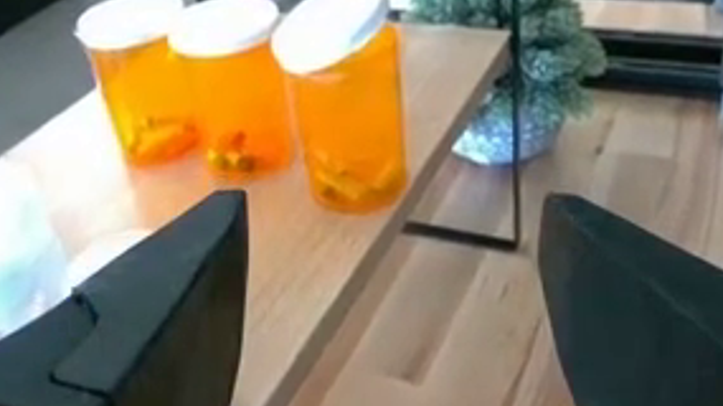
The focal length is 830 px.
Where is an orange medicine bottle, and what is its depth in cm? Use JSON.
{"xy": [333, 36], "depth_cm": 30.2}
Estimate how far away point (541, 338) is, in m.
0.436
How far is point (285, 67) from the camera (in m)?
0.301
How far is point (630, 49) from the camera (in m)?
0.690
